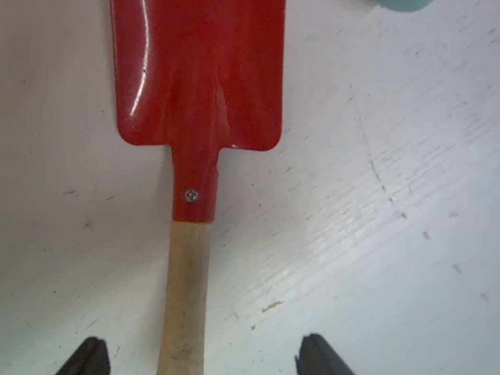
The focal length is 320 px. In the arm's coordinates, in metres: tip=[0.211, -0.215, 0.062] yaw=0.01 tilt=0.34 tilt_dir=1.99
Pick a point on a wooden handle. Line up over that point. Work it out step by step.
Wooden handle: at (183, 307)
Where the gripper would land: (221, 266)
Error right in the picture ≈ -0.012 m
Error up in the picture ≈ -0.005 m
Picture right, in the arm's axes = (cos(yaw), sin(yaw)) = (cos(0.01), sin(0.01)) = (1.000, 0.010)
Picture up, in the arm's axes = (-sin(yaw), cos(yaw)) = (-0.010, 1.000)
Move = error right · picture right + error up · picture up = -0.012 · (1.000, 0.010) + (-0.005) · (-0.010, 1.000) = (-0.012, -0.005) m
Target = tip + move = (0.211, -0.215) + (-0.012, -0.005) = (0.199, -0.220) m
Length of the move = √((-0.012)² + (-0.005)²) = 0.013 m
Lined up to begin with (within 0.02 m)? 0.013 < 0.02, so yes
